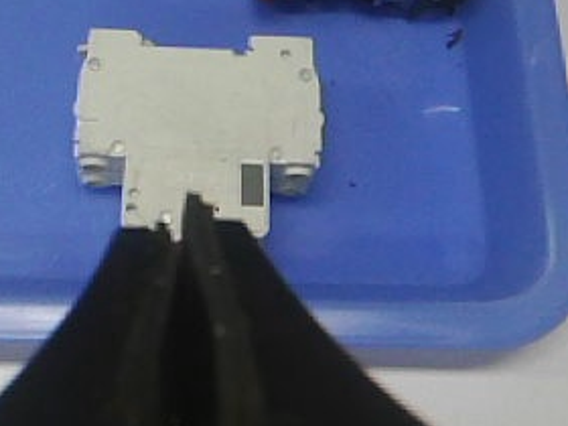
What distance is the white terminal block at (197, 136) from the camera at?
Close to 0.306 metres.

What distance is the spot at pixel (329, 88) from the camera at?
Close to 0.355 metres.

What distance is the spot at pixel (532, 167) from the camera at?
Close to 0.328 metres.

What distance is the spot at pixel (341, 19) from the camera at?
Close to 0.363 metres.

What distance is the spot at pixel (530, 1) from the camera at?
Close to 0.341 metres.

What distance is the spot at pixel (161, 147) from the camera at?
Close to 0.304 metres.

Tell me how far it is between the white terminal block at (197, 136) and the spot at pixel (368, 351).
I'd say 0.087 metres.

From this vantage point, how far off is the spot at pixel (353, 238)?
Approximately 0.341 metres.

